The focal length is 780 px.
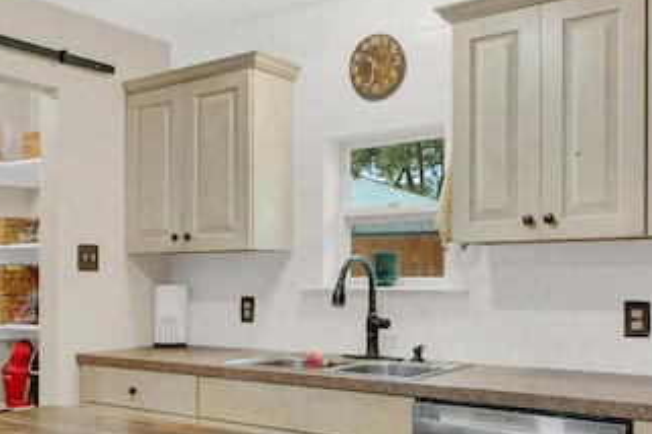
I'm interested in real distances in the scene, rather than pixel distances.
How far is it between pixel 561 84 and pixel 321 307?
56.9 inches

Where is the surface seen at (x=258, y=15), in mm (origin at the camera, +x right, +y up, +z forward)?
(-330, 964, 3829)

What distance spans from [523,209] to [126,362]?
5.81 ft

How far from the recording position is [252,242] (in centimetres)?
345

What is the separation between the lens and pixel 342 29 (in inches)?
143

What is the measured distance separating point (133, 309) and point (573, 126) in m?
2.27

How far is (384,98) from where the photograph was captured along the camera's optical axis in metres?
3.46

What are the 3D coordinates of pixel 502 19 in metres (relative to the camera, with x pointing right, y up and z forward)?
(0.61, 0.68, 2.85)

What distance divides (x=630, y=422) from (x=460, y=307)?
3.47ft

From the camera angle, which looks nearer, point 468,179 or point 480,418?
point 480,418

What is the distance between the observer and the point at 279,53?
380cm

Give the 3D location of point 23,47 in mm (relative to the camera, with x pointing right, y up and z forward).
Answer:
(-1328, 741, 3382)

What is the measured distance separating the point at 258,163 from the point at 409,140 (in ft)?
2.19

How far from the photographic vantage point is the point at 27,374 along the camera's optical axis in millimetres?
4291

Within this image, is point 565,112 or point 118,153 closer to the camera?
point 565,112

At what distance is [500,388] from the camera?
242cm

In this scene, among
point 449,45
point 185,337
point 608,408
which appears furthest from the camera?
point 185,337

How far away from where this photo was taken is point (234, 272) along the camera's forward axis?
388cm

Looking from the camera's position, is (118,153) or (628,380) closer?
(628,380)

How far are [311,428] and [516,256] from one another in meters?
1.04

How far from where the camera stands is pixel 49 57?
11.5ft

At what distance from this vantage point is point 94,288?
366 centimetres

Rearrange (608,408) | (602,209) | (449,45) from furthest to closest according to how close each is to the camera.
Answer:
(449,45)
(602,209)
(608,408)
